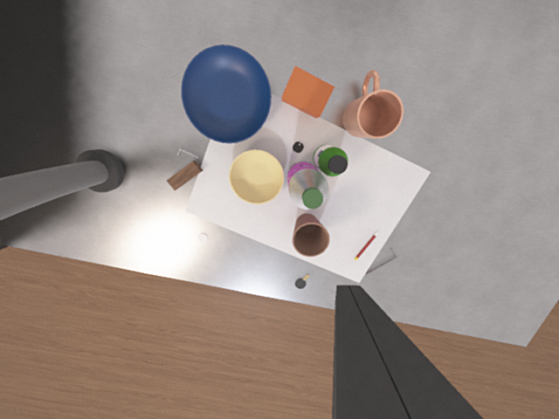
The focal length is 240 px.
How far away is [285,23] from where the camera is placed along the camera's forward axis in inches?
17.37

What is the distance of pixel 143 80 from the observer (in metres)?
0.47

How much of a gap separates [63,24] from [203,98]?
10.90 inches

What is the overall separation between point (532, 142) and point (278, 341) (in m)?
1.47

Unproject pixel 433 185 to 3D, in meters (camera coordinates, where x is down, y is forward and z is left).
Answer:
(-0.052, 0.530, -0.336)

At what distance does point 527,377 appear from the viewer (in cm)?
156.5

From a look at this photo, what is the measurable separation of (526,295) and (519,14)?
625 millimetres

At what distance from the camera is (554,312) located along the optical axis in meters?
1.41

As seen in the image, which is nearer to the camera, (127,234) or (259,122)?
(259,122)

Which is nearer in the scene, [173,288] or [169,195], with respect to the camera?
[169,195]

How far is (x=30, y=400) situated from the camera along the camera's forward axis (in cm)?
167.0

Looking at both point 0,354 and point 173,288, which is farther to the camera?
point 0,354

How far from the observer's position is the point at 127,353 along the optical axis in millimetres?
1533

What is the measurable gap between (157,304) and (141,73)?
132.7 cm

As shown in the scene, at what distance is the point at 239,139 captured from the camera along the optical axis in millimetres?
474

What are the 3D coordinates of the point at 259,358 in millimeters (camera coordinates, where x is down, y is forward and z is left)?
(942, 1536, 124)

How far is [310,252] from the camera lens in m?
0.49
